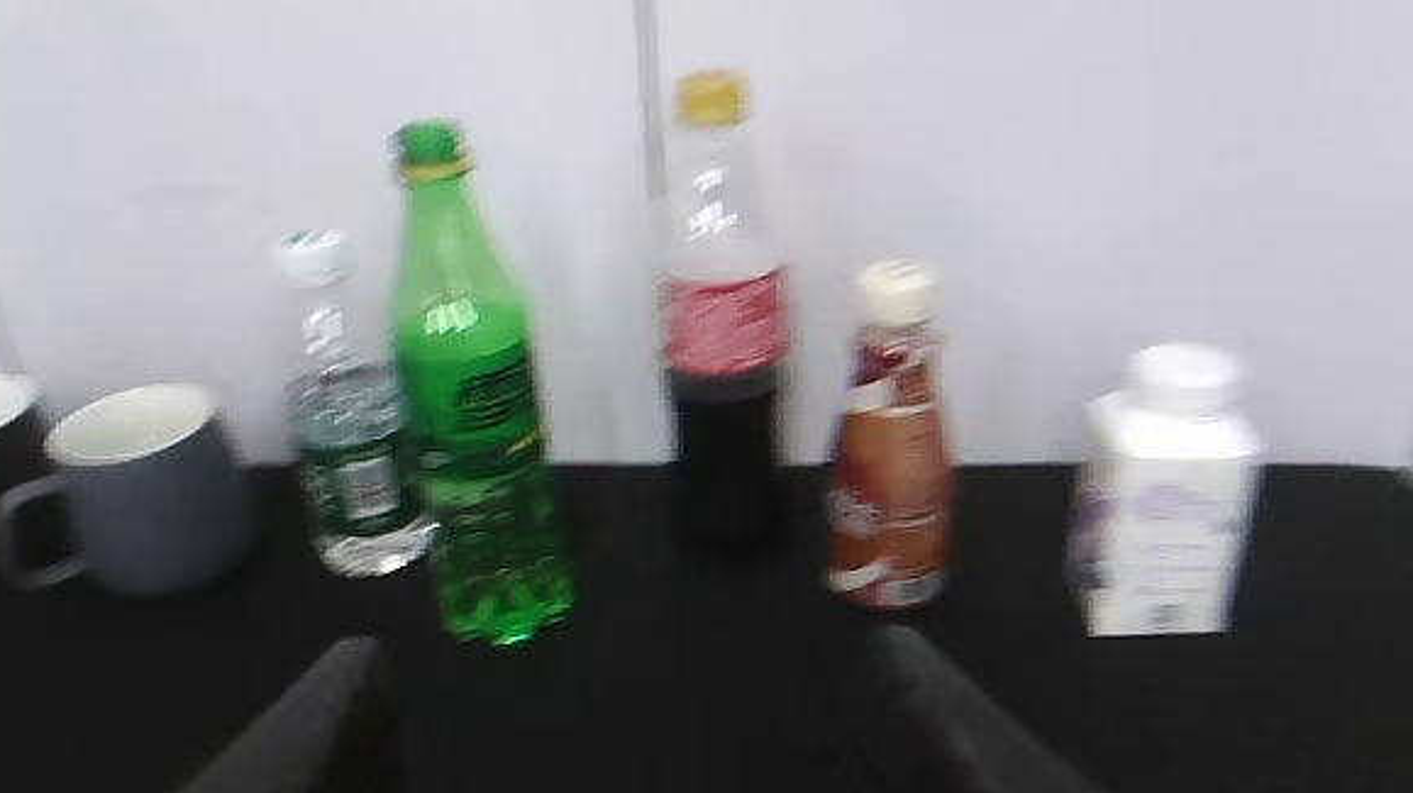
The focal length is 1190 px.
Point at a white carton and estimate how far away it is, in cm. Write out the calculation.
Position in the image: (1167, 498)
Edge pixels: (1144, 635), (1190, 343)
Size in the image = √((1190 − 1144)² + (635 − 343)²) = 296 px
True size ≈ 12.1 cm
Distance from the camera = focal length × true size / size in the image = 1190 × 12.1 / 296 = 48.6 cm
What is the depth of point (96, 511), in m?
0.56
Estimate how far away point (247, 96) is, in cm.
59.2
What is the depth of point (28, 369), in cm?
69.1
